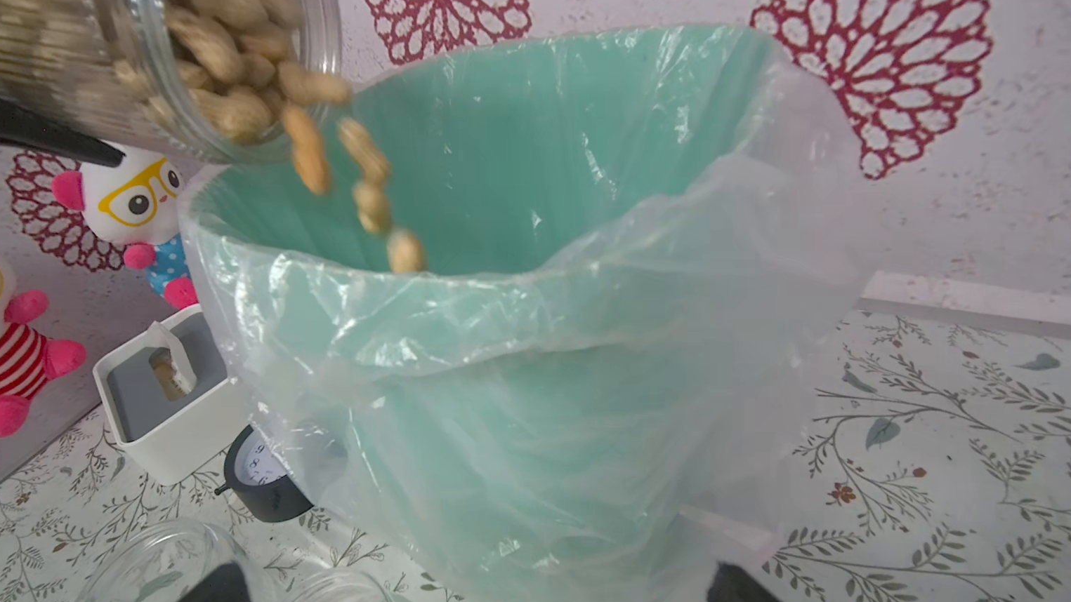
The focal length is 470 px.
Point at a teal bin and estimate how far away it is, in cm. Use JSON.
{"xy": [529, 407], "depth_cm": 12.4}
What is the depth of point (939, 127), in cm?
36.6
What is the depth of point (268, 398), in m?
0.160
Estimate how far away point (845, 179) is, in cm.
13.5
